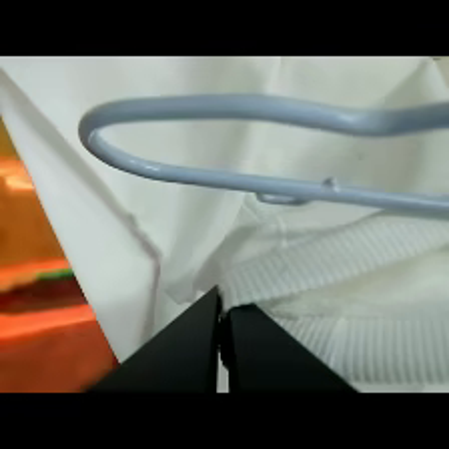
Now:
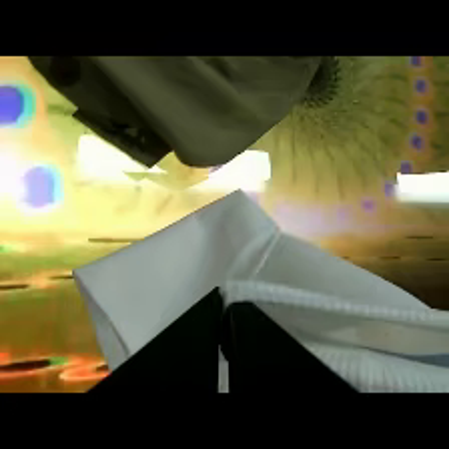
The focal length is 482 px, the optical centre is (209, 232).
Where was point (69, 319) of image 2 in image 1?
out of view
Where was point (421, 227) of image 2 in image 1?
out of view
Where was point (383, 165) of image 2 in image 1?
out of view
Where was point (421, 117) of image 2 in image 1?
out of view
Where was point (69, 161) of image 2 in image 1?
out of view
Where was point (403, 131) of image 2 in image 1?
out of view
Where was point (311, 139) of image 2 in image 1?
out of view
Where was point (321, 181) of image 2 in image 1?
out of view
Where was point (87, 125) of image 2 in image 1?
out of view
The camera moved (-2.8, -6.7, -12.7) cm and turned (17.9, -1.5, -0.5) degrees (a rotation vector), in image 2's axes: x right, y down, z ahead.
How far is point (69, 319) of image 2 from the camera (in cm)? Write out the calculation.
Match in image 1: out of view, so can't triangulate
Estimated depth ≈ 41.8 cm
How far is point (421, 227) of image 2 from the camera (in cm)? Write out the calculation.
Match in image 1: out of view, so can't triangulate
Estimated depth ≈ 58.0 cm
